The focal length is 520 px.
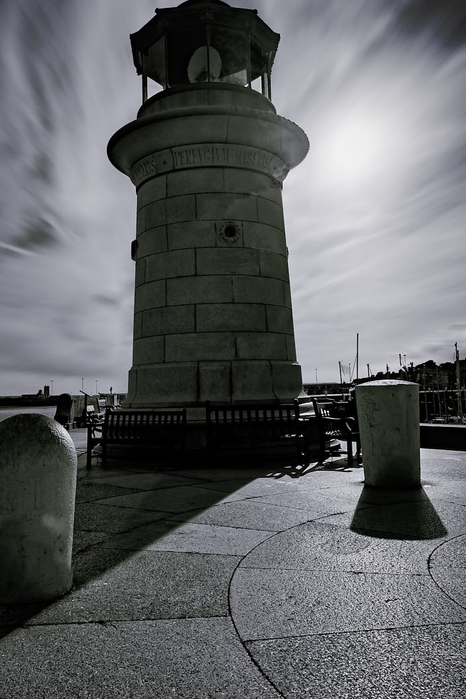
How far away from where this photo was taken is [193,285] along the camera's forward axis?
9.35 m

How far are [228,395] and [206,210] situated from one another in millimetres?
3416

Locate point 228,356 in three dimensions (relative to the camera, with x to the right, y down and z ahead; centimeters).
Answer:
(-8, 11, 919)

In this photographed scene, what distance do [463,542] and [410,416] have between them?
2305 mm

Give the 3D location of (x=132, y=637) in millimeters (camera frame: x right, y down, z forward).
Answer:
(-453, 1288, 2373)

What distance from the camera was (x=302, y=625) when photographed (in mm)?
2484

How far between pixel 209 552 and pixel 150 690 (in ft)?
5.67

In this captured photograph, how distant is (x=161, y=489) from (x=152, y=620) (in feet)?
12.2

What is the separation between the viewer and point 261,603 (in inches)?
108

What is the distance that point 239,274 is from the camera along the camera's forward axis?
945 cm

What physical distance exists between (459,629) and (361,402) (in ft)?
12.5

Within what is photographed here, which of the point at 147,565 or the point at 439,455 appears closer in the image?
the point at 147,565

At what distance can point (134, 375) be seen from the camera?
9.77 meters

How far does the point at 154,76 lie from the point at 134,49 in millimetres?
1029

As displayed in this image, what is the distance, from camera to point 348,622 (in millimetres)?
2512

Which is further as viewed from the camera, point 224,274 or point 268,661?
point 224,274

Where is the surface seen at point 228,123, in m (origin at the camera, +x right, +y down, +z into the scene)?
(-0.09, -4.17, 9.44)

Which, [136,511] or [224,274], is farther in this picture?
[224,274]

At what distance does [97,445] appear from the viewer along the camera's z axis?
36.3 feet

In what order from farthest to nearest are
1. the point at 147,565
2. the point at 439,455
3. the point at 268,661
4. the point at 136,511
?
the point at 439,455, the point at 136,511, the point at 147,565, the point at 268,661

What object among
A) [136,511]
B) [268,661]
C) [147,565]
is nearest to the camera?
[268,661]

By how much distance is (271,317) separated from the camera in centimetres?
964

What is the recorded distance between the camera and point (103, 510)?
5.08 meters
